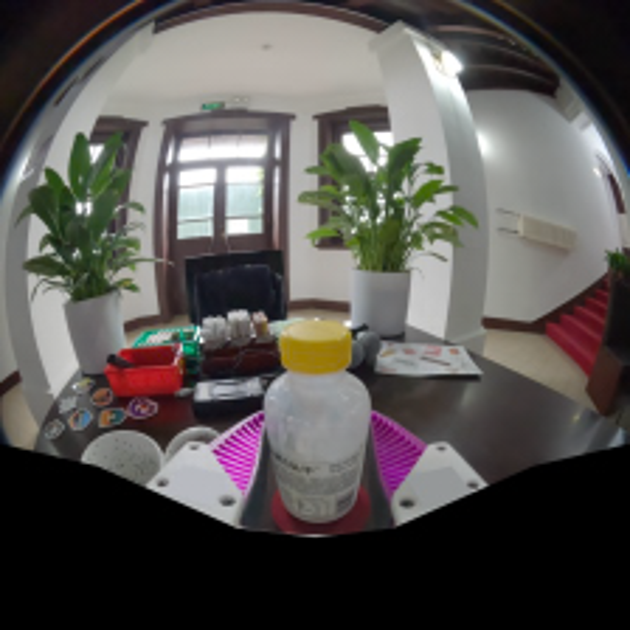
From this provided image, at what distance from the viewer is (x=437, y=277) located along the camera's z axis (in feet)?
3.864

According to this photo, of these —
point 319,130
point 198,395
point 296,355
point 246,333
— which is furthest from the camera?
point 319,130

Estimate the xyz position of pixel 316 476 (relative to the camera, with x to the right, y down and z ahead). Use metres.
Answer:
(0.000, 0.096, 0.123)

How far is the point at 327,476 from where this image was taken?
12.3cm

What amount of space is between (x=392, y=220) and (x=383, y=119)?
339.3 centimetres

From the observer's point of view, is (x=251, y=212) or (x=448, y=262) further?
(x=251, y=212)

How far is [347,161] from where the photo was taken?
47.2 cm

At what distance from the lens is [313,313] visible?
338.0cm

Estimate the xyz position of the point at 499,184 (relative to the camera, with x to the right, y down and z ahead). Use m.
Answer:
(2.345, -1.662, 2.104)

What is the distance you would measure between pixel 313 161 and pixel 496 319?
3362mm

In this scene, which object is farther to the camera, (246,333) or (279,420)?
(246,333)

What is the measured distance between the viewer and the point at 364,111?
2.478 meters

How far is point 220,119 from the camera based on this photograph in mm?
2362

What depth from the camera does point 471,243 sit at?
3.628 ft

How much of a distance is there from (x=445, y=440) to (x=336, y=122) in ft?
13.108

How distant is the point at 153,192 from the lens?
2423 millimetres

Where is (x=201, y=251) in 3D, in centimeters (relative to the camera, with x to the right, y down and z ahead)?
(-166.9, -90.9, 323.2)

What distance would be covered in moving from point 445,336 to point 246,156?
3540 mm

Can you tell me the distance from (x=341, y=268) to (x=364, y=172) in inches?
117.35

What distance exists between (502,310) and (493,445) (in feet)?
10.720

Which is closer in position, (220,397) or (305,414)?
(305,414)

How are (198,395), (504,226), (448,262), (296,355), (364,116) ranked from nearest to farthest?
(296,355), (198,395), (448,262), (504,226), (364,116)

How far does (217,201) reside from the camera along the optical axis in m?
3.101
